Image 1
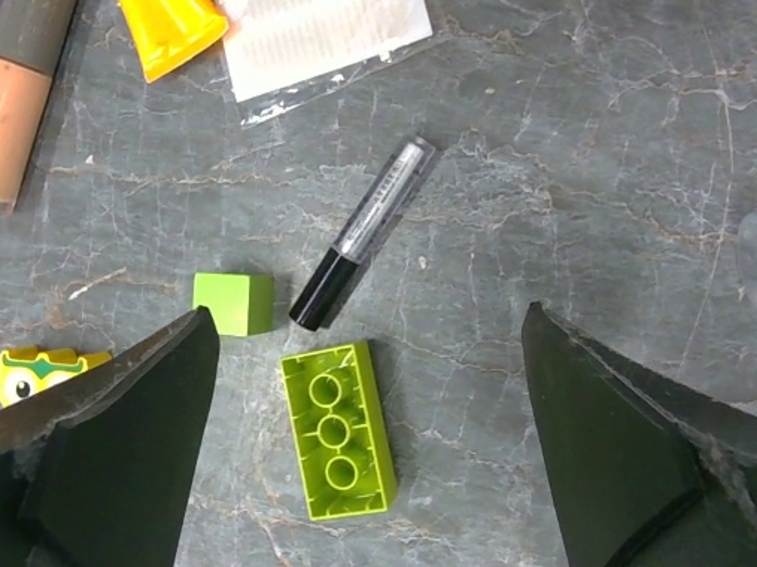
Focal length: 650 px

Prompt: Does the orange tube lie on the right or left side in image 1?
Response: left

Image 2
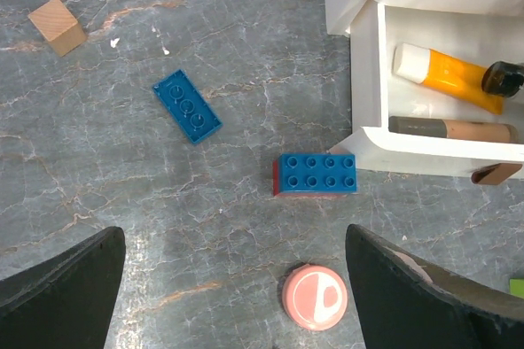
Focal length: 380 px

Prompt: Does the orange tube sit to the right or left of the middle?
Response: right

